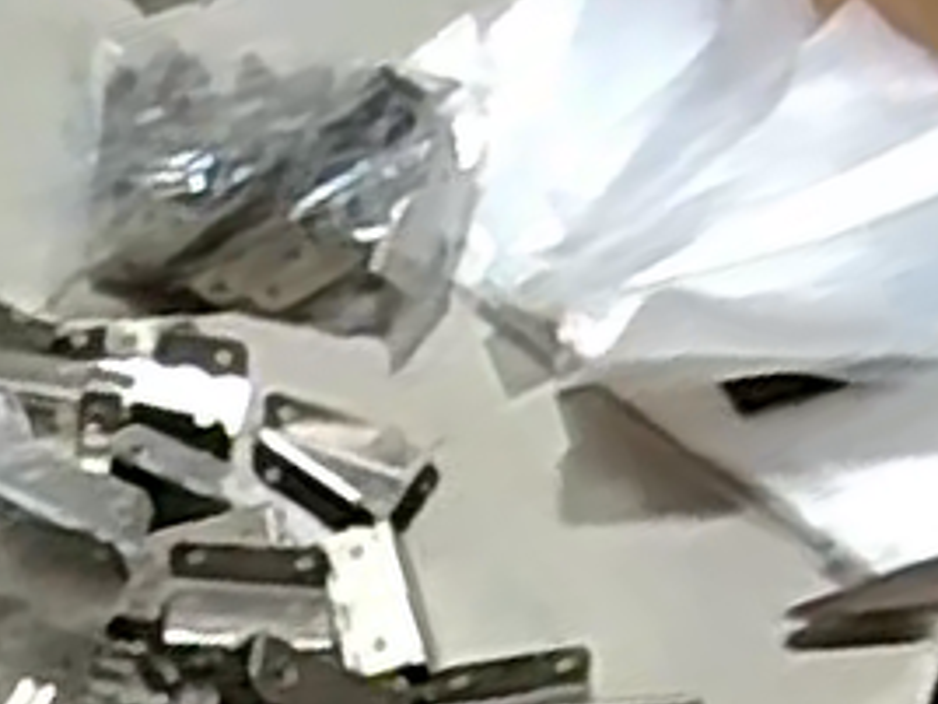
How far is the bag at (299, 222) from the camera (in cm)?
66.3
